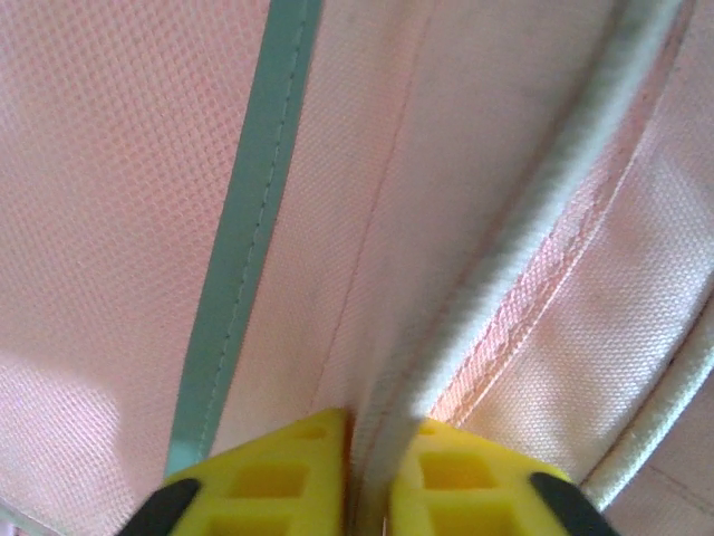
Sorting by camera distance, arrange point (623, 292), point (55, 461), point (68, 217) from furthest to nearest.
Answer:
point (55, 461), point (68, 217), point (623, 292)

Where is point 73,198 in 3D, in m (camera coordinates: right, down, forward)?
(-0.071, -0.017, 0.108)

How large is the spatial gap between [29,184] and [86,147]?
0.020m

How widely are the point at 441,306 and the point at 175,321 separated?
76mm

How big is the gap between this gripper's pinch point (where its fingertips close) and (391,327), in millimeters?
31

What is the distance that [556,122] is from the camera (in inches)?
2.52

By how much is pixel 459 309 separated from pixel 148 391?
9.7 cm

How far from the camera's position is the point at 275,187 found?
0.325 ft

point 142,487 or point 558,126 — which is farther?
point 142,487

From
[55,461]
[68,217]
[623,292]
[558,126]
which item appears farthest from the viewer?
[55,461]

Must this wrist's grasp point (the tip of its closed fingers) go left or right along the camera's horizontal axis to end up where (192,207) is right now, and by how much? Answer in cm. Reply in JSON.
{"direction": "left", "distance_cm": 4.1}

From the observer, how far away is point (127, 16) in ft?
0.304

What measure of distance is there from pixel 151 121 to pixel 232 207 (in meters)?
0.026

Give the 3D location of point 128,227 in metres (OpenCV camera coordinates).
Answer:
(-0.056, -0.010, 0.108)

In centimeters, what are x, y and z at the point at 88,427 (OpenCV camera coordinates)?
(-8.2, 4.8, 13.2)

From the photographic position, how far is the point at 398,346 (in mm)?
71

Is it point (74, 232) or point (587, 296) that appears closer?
point (587, 296)

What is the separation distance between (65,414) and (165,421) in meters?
0.034

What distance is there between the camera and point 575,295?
90 millimetres

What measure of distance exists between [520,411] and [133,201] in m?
0.102

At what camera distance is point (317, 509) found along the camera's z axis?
0.186 ft

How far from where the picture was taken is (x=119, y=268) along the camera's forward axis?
0.112 m

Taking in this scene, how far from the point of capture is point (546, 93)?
65mm

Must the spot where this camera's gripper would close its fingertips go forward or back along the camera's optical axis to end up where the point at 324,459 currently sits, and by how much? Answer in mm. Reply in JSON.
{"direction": "back", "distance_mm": 24}

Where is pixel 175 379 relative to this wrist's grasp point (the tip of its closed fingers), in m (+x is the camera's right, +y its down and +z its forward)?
(-0.051, -0.004, 0.026)

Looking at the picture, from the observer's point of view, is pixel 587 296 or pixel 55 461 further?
pixel 55 461

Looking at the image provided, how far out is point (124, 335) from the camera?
0.389 ft
